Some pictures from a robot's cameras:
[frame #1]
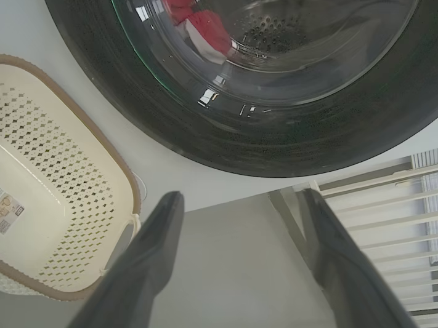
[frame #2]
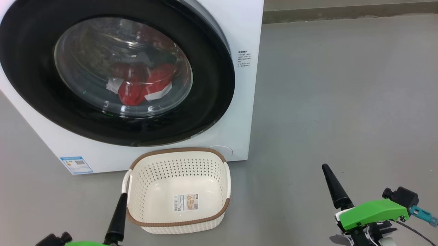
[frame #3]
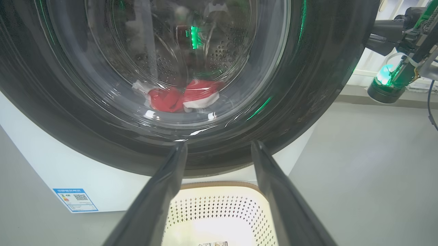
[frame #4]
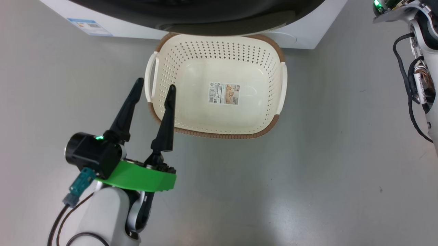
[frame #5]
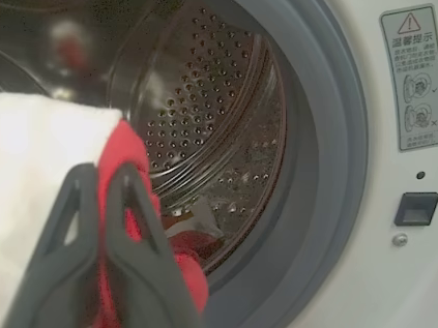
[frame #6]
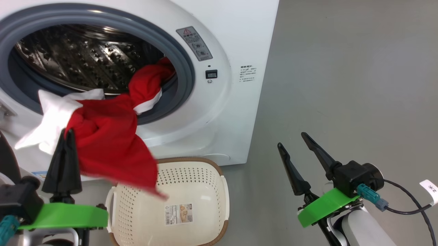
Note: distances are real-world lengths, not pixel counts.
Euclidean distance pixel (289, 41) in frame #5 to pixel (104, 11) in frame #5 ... 34 cm.
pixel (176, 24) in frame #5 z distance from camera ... 57 cm.
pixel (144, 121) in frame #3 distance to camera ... 31 cm.
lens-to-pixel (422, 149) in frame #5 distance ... 31 cm.
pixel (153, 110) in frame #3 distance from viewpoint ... 32 cm.
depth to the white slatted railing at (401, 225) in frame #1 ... 168 cm.
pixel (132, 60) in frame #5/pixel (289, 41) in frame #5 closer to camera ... Pixel (289, 41) in frame #5.
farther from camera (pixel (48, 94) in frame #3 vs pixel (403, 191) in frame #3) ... Pixel (403, 191) in frame #3.
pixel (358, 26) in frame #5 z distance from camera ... 26 cm.
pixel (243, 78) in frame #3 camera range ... 32 cm.
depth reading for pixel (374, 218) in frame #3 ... 52 cm.
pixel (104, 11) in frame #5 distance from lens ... 53 cm.
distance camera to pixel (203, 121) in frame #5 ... 66 cm.
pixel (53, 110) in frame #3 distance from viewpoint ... 23 cm.
